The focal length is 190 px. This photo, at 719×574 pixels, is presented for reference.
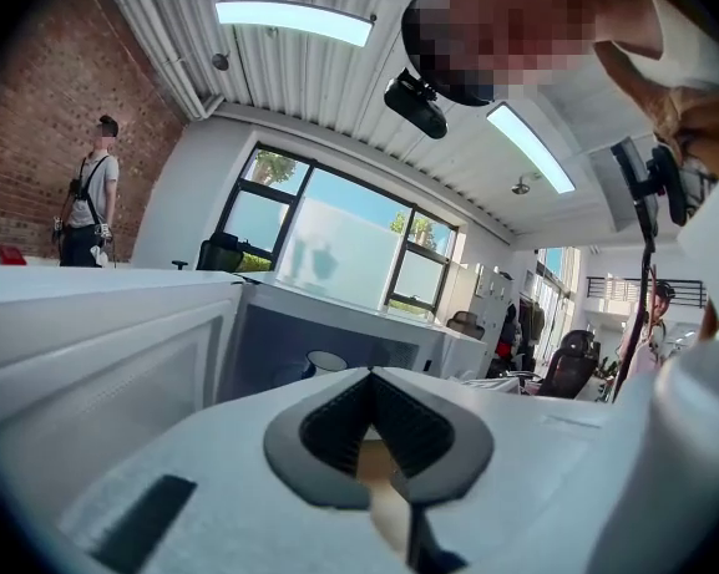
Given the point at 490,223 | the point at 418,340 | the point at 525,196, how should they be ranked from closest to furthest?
the point at 418,340 < the point at 525,196 < the point at 490,223

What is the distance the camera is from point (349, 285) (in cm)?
278.0

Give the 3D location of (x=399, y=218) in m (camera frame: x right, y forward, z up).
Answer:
(0.640, 2.861, 1.103)

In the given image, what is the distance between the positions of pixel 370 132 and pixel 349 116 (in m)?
0.340

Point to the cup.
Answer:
(324, 362)

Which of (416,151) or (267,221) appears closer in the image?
(416,151)

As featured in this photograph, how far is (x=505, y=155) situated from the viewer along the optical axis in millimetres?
1488

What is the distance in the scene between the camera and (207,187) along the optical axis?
1.884m

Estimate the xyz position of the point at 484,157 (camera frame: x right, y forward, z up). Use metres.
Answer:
(1.465, 1.681, 1.523)

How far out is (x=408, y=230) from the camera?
2.886 meters

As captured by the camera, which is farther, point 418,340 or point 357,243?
point 357,243

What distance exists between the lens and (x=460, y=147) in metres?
1.702

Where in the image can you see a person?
(89,206)

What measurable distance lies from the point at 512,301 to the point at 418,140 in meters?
3.237

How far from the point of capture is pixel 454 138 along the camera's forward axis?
161.6 cm

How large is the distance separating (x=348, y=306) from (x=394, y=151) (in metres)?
2.741

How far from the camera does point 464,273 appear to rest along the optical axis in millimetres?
2654

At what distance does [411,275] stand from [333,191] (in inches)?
71.11

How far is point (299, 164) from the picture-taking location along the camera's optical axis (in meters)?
2.481
